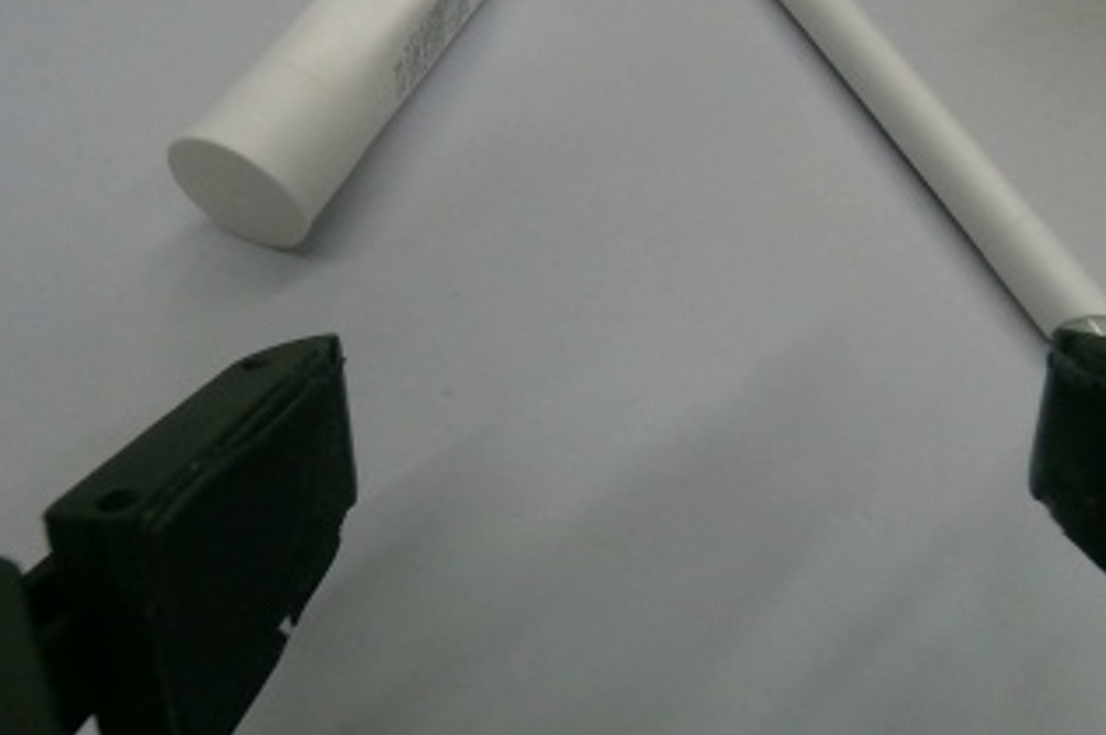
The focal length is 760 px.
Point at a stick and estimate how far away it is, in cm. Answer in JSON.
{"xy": [925, 127], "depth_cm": 16.3}
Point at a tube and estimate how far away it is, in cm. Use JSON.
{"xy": [337, 78], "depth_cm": 13.5}
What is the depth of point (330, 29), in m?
0.140
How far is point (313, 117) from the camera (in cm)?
13.0
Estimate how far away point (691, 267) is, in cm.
14.8
